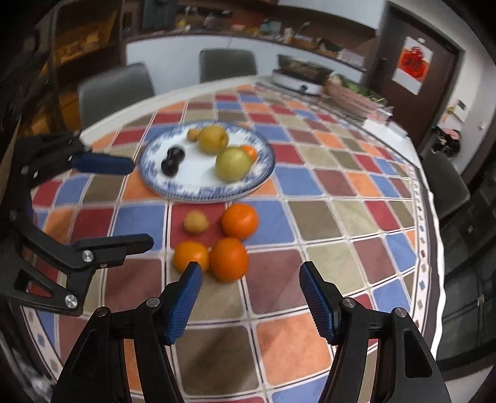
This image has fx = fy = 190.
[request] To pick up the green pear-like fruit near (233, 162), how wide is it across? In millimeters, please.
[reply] about 48 mm
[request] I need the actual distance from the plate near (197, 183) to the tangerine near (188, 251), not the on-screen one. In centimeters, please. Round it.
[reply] about 11 cm
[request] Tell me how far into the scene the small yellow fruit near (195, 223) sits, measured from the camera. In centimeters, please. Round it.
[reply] about 20 cm
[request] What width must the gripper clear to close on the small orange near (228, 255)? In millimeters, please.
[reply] about 34 mm
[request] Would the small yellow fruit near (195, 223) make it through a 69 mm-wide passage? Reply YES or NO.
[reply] YES
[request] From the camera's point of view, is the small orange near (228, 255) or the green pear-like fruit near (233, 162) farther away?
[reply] the green pear-like fruit
